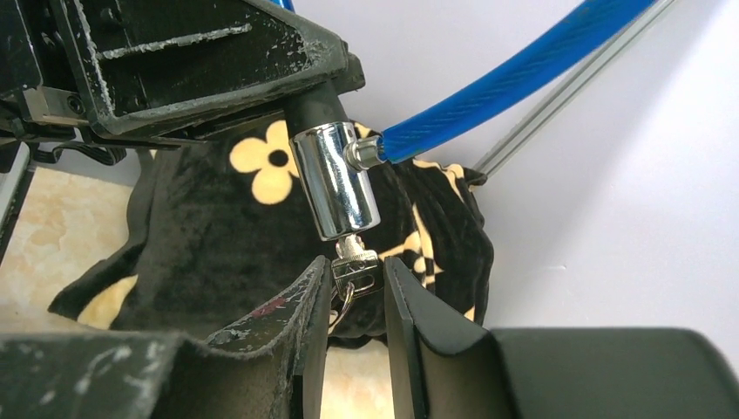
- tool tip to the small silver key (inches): 0.5
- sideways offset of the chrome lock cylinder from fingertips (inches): left 0.3
